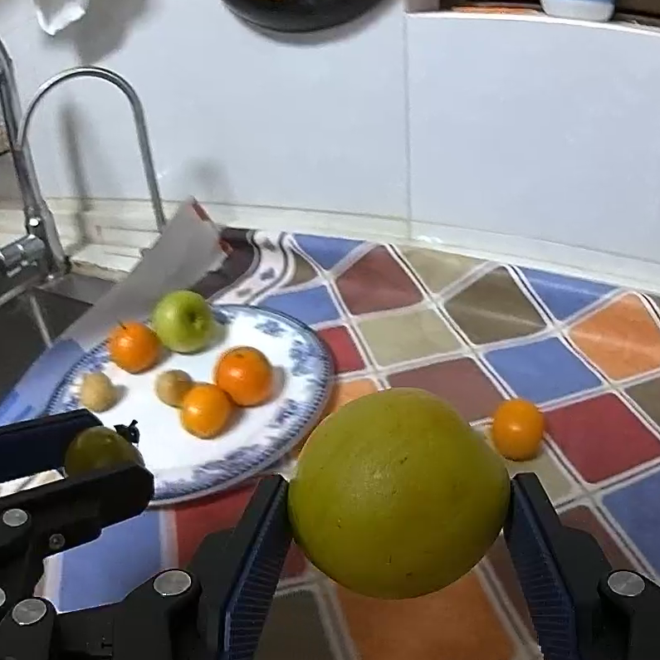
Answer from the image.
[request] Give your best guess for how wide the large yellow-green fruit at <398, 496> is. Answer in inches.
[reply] 1.8 in.
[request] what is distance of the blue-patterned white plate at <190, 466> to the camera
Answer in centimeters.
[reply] 28.5 cm.
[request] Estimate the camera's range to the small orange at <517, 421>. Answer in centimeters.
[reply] 28.7 cm.
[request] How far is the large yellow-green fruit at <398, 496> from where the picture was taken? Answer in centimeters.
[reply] 9.8 cm.
